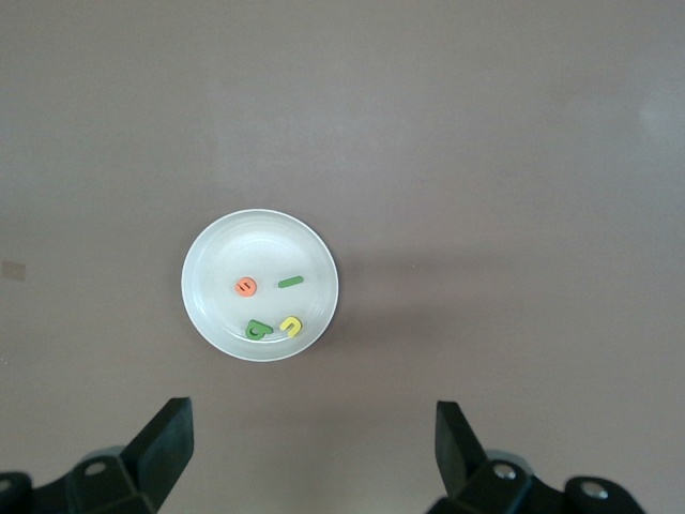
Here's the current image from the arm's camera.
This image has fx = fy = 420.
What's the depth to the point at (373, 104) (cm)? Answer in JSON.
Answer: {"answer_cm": 51.6}
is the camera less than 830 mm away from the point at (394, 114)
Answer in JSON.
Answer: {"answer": true}
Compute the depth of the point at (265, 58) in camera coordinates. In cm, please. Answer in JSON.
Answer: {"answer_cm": 50.5}
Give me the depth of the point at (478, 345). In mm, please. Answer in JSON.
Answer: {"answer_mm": 569}
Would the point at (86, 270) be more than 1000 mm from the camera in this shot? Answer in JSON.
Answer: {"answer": false}
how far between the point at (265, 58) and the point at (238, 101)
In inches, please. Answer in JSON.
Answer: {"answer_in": 2.4}
